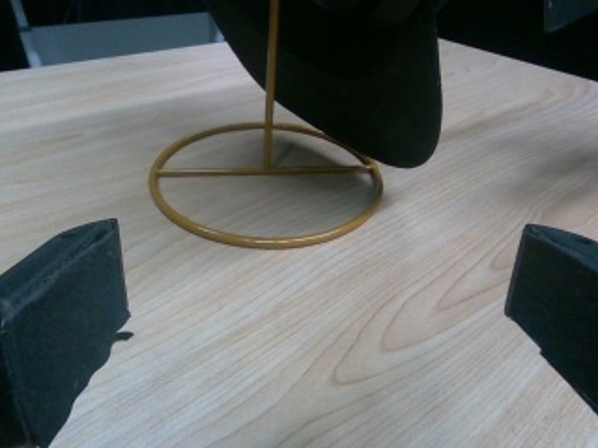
How much distance separates the camera from pixel (129, 120)? Measure in inches. Around 13.6 inches.
How much distance separates the camera from pixel (152, 348)? Measure in inches. Around 6.6 inches.
How much distance separates the camera from pixel (443, 381)? Measure in inches. Around 6.6 inches.
How much distance separates the camera from pixel (514, 394)? Measure in inches. Around 6.5 inches.
How much distance separates the camera from pixel (294, 295)? Measure in inches. Around 7.8 inches.
How much distance separates the camera from pixel (569, 387)? Measure in inches. Around 6.7 inches.
